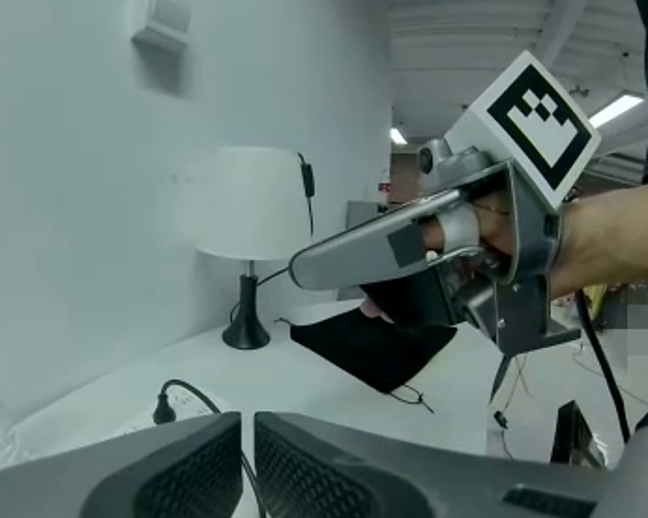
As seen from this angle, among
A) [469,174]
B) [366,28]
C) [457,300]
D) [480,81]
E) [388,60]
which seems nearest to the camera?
[469,174]

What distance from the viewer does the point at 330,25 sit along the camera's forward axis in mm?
904

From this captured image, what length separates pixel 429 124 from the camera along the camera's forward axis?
172.04 inches

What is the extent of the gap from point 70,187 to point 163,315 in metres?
0.263

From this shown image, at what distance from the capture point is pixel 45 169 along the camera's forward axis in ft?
0.755

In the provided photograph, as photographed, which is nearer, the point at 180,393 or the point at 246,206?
the point at 180,393

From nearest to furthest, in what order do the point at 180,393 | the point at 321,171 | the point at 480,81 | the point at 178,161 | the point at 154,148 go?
the point at 180,393
the point at 154,148
the point at 178,161
the point at 321,171
the point at 480,81

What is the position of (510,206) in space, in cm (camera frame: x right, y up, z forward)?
(10.1, 2.9, 14.8)

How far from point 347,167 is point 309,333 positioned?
0.827 m

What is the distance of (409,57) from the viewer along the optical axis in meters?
2.554

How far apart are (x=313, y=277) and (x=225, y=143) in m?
0.468

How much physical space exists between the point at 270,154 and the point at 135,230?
0.236m

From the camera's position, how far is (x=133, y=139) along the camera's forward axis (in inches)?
13.41

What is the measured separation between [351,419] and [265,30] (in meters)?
0.818

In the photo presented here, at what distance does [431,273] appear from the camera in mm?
177

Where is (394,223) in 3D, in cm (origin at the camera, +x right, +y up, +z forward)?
(3.7, 1.9, 15.2)

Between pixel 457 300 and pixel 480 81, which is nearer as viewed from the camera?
pixel 457 300

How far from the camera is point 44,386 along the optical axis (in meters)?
0.236

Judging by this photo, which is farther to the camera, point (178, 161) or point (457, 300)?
point (178, 161)

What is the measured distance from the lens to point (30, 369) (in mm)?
221

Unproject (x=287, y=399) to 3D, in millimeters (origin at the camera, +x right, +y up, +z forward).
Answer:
(-46, -203, 378)

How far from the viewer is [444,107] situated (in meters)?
3.680

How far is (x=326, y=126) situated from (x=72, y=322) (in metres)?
0.938
